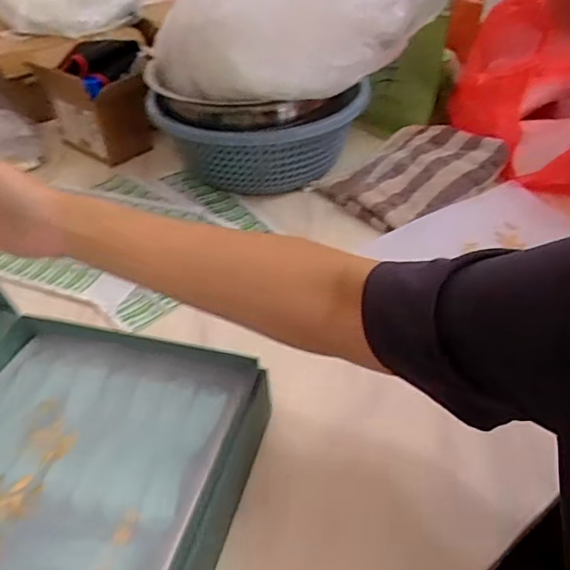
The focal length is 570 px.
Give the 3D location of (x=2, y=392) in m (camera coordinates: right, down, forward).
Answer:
(-0.240, 0.091, 0.481)

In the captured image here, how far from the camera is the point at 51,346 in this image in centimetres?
50.9

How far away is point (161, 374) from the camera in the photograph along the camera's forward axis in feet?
1.58

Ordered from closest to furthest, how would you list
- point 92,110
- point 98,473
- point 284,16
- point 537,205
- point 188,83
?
point 98,473, point 284,16, point 188,83, point 537,205, point 92,110

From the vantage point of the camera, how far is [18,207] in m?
0.42

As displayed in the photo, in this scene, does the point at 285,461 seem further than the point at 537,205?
No

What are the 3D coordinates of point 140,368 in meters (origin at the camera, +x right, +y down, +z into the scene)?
(-0.124, 0.071, 0.488)

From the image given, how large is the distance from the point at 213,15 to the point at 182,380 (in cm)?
37.7

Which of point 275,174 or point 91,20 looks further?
point 91,20

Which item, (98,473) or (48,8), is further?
(48,8)

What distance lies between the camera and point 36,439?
1.445ft

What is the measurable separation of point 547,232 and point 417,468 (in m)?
0.43

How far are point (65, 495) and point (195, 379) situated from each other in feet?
0.43

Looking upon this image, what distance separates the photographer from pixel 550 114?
903mm

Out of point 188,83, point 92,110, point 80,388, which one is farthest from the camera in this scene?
point 92,110

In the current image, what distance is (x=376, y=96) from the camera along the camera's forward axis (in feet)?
3.07

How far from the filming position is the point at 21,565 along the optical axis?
36.6 cm

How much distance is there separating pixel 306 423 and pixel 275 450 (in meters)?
0.04

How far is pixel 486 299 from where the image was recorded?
0.35 m

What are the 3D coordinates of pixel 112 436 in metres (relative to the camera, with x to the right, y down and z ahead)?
(-0.135, 0.118, 0.444)

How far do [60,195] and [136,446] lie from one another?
0.655ft

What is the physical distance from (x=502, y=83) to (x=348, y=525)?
664 mm

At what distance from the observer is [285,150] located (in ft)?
2.43
